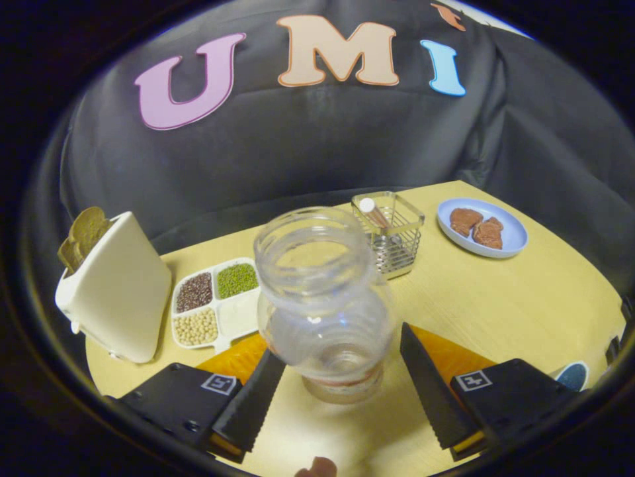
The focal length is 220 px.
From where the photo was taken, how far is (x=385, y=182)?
1.993 ft

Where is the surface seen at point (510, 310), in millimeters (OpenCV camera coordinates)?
(252, 109, 185)

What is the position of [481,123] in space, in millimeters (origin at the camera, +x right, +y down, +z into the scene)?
(605, -535, 544)

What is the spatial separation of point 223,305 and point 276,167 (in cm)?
38.9

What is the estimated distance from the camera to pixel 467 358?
0.243 ft

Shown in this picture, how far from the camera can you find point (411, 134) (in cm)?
53.5

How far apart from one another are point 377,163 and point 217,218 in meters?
0.467

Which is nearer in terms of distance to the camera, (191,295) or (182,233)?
(191,295)

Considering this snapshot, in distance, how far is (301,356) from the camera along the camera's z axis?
0.087 metres

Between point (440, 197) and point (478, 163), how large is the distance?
40.3cm

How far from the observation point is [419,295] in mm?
247

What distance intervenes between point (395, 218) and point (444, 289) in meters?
0.139

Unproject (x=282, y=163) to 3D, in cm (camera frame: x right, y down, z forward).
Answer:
(-9.0, -20.8, 49.9)

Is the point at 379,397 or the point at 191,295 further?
the point at 191,295

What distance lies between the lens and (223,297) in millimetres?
252

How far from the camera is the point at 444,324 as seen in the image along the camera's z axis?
0.201 m

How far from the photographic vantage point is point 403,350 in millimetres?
121

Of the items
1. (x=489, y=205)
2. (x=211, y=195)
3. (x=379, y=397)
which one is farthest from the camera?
(x=211, y=195)

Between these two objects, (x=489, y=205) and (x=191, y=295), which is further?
(x=489, y=205)

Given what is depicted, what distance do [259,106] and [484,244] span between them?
563 millimetres

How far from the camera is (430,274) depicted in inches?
10.90

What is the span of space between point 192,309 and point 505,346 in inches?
15.34

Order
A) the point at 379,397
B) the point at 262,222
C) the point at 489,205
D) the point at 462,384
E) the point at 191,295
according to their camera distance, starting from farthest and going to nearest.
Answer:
the point at 262,222
the point at 489,205
the point at 191,295
the point at 379,397
the point at 462,384
